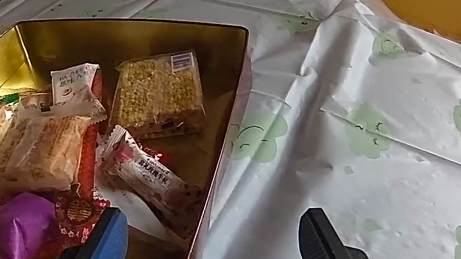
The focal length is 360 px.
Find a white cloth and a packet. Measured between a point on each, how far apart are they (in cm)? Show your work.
White cloth: at (436, 151), depth ≈ 27.5 cm
Packet: at (160, 98), depth ≈ 28.9 cm
Difference across the image ≈ 24.6 cm
Depth difference = 28.9 − 27.5 = 1.4 cm
Total distance = √(difference across the image² + depth difference²) = √(24.6² + 1.4²) = 24.6 cm
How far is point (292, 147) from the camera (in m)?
0.285
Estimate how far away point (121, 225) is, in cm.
10.9
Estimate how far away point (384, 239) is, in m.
0.217
